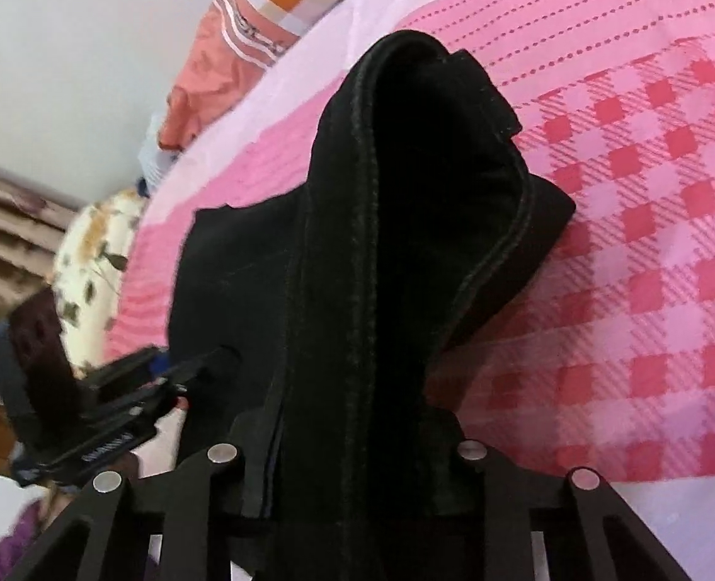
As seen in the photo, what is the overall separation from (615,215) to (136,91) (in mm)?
897

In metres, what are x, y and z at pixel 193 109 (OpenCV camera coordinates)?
(-0.277, -0.305, 0.565)

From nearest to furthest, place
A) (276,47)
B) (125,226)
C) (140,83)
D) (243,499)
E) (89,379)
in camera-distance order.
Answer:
1. (243,499)
2. (89,379)
3. (276,47)
4. (140,83)
5. (125,226)

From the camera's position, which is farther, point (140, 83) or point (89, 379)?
point (140, 83)

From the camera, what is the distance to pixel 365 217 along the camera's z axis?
0.069 metres

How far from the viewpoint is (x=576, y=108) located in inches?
5.40

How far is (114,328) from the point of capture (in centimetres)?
59.8

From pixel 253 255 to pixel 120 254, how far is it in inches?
27.31

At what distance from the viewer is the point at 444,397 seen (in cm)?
15.0

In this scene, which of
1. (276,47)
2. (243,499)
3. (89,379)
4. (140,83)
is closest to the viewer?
(243,499)

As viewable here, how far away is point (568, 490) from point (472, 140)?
8.5 cm

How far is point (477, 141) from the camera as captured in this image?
0.089m

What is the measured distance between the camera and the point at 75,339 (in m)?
0.689

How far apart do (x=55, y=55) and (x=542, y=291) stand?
0.962 m

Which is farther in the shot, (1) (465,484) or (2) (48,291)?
(2) (48,291)

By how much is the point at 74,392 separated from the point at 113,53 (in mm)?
724

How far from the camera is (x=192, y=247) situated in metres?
0.258

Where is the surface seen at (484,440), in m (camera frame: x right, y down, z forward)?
(0.047, 0.055, 0.131)

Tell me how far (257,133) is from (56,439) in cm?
36.8

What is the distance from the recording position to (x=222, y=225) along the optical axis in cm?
24.8

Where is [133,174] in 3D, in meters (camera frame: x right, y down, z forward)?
(-0.641, -0.330, 0.946)

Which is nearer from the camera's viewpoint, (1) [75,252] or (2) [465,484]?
(2) [465,484]

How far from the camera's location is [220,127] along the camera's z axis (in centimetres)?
53.8
